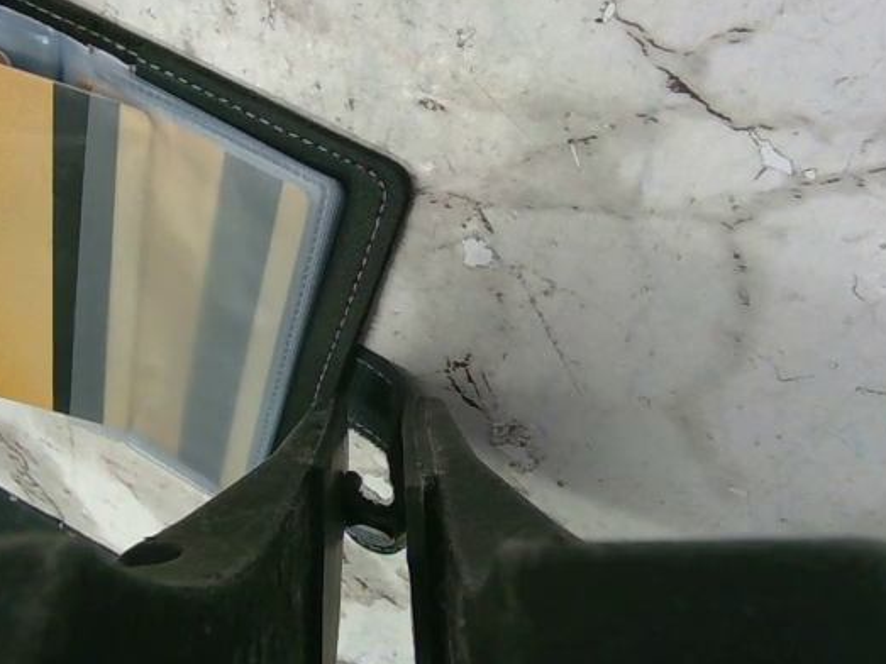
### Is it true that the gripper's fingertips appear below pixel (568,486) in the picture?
No

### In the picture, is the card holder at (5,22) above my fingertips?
Yes

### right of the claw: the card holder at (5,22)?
No

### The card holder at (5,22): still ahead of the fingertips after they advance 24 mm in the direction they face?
Yes

